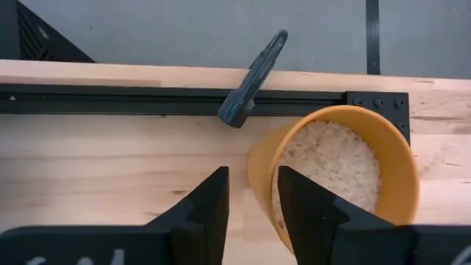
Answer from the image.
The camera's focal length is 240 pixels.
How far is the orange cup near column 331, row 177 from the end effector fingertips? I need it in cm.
5.2
